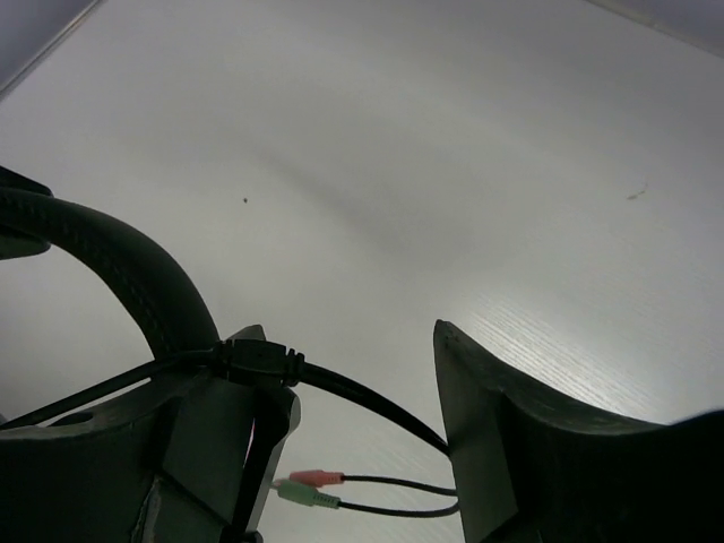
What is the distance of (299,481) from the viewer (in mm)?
366

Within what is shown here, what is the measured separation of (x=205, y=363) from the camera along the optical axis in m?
0.11

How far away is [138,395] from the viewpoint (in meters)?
0.09

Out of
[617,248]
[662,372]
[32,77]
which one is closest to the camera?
[662,372]

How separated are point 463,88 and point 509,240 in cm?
17.2

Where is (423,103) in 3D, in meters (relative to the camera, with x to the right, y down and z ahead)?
(0.061, -0.177, 0.460)

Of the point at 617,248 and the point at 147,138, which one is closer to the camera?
the point at 617,248

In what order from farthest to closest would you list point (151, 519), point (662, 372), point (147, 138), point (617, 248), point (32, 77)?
1. point (32, 77)
2. point (147, 138)
3. point (617, 248)
4. point (662, 372)
5. point (151, 519)

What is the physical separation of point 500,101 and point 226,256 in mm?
315

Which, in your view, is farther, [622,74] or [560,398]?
[622,74]

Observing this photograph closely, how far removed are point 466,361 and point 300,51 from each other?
48.2cm

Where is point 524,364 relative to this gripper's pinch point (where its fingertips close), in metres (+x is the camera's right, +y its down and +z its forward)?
(0.140, 0.057, 0.226)

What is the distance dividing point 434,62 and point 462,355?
0.44 meters

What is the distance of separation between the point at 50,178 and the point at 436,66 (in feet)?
1.42

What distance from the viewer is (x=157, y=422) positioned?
2.93 inches

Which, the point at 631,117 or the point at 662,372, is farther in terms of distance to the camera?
the point at 631,117

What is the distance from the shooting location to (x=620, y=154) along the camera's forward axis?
422 millimetres

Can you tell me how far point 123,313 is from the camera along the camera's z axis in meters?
0.42

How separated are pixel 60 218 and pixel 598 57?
20.04 inches

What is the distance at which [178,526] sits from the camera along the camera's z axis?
0.267 ft

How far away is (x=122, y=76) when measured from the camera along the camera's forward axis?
509 mm

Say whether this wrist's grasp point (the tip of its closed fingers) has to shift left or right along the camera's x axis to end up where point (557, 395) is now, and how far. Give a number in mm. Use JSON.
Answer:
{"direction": "right", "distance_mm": 43}

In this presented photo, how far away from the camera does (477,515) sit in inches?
3.75

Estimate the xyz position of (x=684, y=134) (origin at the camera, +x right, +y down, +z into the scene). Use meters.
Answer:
(0.306, -0.135, 0.422)

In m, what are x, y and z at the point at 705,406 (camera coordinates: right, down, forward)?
(0.272, 0.105, 0.353)

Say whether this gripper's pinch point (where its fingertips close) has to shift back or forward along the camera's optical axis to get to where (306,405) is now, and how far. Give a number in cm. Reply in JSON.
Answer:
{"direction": "forward", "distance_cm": 23.4}

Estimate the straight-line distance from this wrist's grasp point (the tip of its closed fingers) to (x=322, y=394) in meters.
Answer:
0.25
